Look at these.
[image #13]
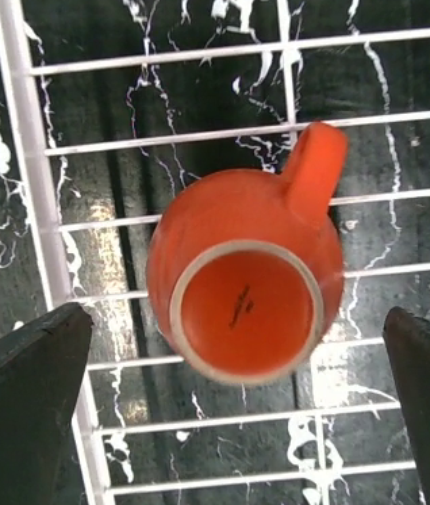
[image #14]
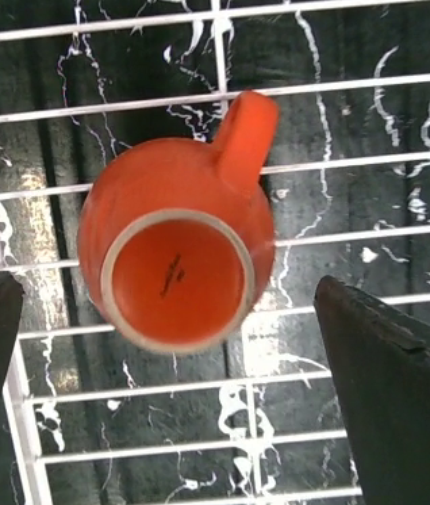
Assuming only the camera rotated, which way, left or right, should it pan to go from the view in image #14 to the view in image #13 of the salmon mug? Left
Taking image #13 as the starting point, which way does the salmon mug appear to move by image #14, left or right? Left
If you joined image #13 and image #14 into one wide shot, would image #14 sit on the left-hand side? No
